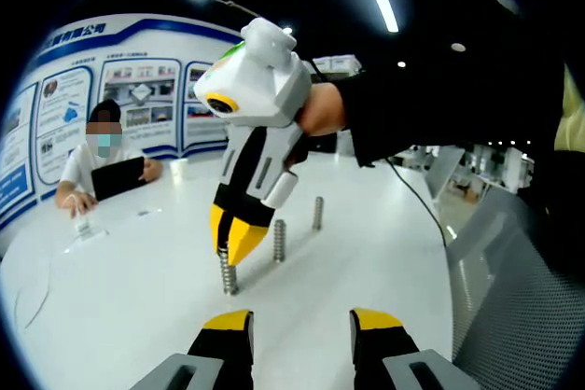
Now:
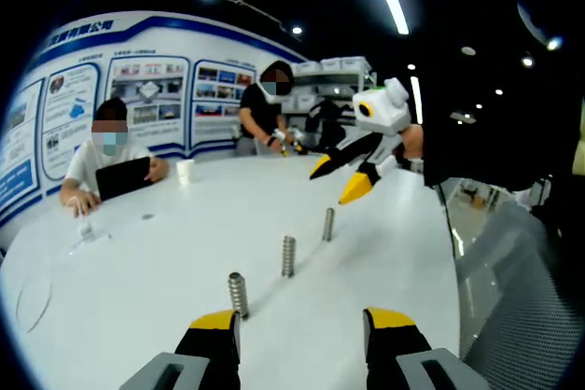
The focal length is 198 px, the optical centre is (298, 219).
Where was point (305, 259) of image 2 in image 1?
[296, 245]
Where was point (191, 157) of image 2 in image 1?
[184, 157]
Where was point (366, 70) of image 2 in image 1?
[356, 68]
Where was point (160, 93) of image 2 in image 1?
[152, 96]
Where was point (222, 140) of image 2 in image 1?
[214, 141]
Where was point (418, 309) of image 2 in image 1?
[409, 290]
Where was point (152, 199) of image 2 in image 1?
[147, 197]
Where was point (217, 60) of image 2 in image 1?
[208, 61]
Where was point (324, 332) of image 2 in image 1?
[315, 311]
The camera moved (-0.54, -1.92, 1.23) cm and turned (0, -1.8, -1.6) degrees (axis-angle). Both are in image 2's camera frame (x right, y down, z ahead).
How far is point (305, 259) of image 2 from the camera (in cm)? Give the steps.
In image 1: (296, 245)
Lens distortion: small
Without the rotation = (296, 245) rotated by (0, 1.8, 1.6) degrees = (301, 245)
Parallax in y = 245 - 259 = -14 px
Pixels from centre = 245 - 219 = 26 px
Depth = (focal length * move down - pixels from centre * move ahead) / parallax = (198 * (-1.92) - 26 * 1.23) / (-14) = (-380.16 - 31.98) / (-14) = -412.14 / (-14) = 29.4 cm
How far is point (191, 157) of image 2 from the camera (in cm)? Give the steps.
In image 1: (184, 157)
Lens distortion: too large to triangulate
Estimated depth ≈ 202.7 cm
